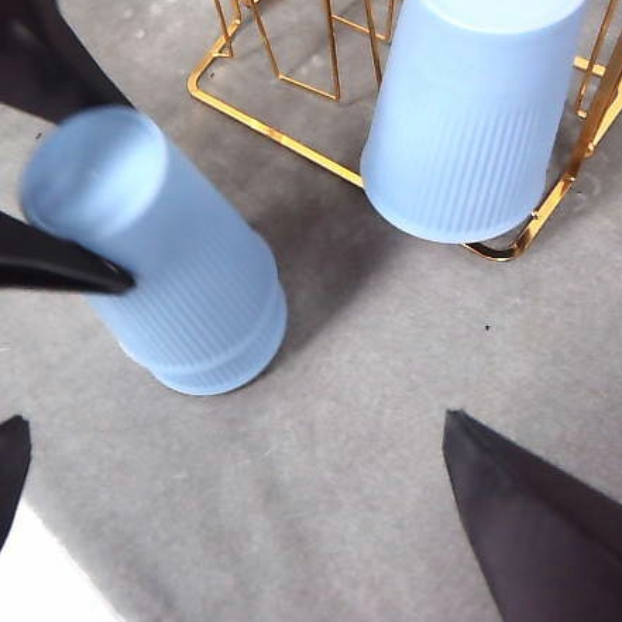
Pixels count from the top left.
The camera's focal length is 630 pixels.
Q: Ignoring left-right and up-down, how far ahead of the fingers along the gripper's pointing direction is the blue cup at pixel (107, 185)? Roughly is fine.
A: 0.11 m
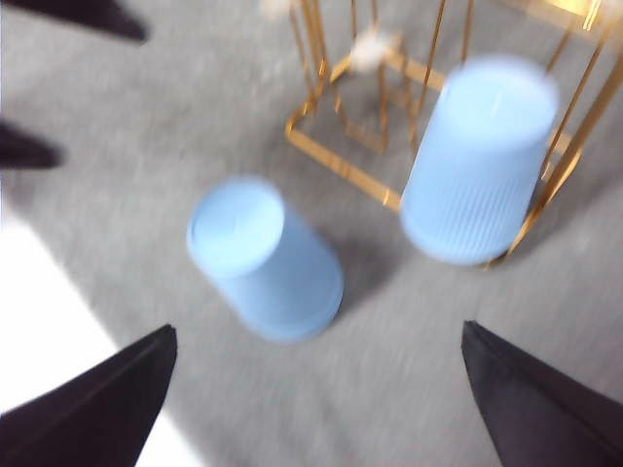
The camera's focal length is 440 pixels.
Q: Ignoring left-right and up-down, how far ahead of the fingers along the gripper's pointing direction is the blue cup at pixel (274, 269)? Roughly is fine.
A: 0.11 m
